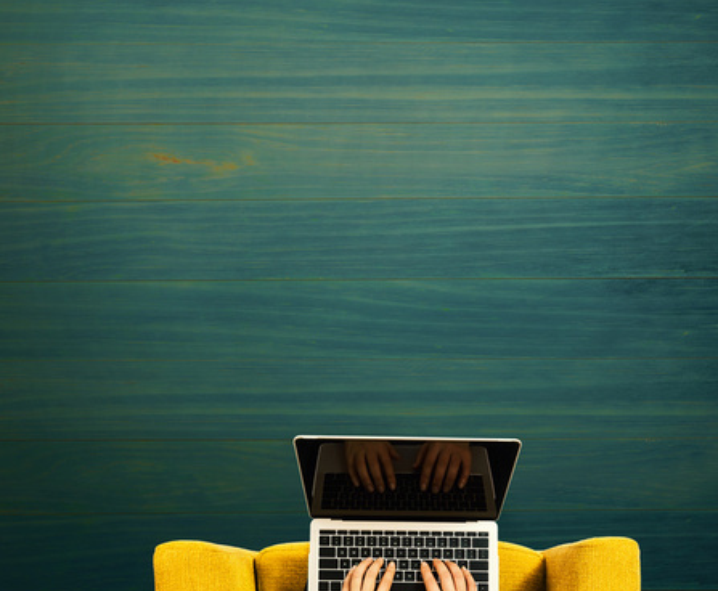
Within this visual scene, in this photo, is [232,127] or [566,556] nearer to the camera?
[566,556]

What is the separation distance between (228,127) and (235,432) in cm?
69

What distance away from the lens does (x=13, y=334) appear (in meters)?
1.96

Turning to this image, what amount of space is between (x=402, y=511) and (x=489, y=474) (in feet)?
0.55

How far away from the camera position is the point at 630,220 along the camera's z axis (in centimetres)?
189

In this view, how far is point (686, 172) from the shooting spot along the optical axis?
6.21 feet

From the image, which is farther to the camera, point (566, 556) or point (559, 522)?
point (559, 522)

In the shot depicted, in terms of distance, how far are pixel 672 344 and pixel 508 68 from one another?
0.73 metres

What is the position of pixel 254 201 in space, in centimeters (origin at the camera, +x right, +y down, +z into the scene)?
(-23, -21, 195)

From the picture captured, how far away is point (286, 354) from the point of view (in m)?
1.92

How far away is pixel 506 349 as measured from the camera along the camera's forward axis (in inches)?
74.5

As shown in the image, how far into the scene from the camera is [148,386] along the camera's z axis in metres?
1.94

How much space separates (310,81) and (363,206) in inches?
12.2

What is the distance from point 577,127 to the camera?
1.92 m

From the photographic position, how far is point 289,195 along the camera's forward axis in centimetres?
194

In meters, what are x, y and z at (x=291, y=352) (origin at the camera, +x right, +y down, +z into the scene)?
(-0.15, 0.13, 1.93)

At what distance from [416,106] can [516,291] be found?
478 millimetres

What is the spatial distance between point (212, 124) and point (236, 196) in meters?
0.17

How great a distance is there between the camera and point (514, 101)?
1933 millimetres

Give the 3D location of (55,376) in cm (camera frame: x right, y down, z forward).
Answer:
(-68, 18, 195)

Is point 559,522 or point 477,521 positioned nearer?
point 477,521
